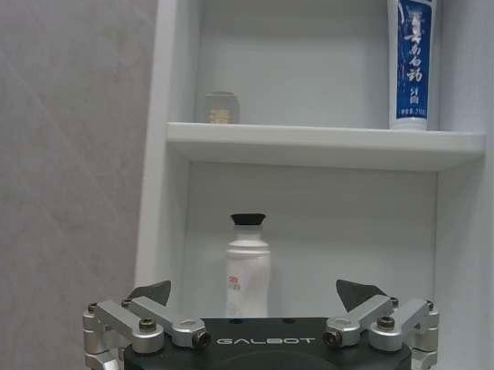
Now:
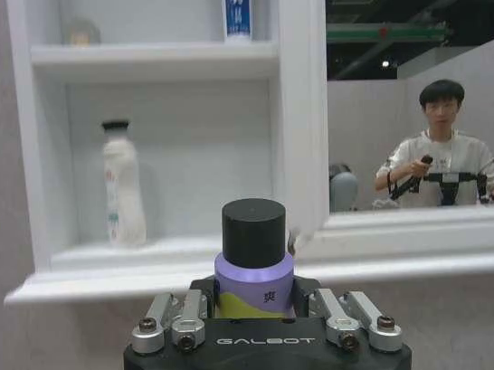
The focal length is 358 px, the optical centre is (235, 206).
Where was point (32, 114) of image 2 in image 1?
[156, 199]
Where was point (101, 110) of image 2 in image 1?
[225, 193]
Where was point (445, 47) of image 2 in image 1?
out of view
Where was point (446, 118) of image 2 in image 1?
out of view
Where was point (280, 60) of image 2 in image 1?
[491, 159]
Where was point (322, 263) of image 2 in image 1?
out of view
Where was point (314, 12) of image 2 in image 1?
out of view
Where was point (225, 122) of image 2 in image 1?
[374, 221]
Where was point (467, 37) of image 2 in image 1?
out of view
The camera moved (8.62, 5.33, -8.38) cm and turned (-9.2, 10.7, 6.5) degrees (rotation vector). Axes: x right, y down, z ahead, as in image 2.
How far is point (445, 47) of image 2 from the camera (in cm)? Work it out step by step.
In image 1: out of view, so can't triangulate
Depth by eye ≈ 42.5 cm
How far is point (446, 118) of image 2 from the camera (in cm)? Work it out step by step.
In image 1: out of view, so can't triangulate
Depth by eye ≈ 41.3 cm
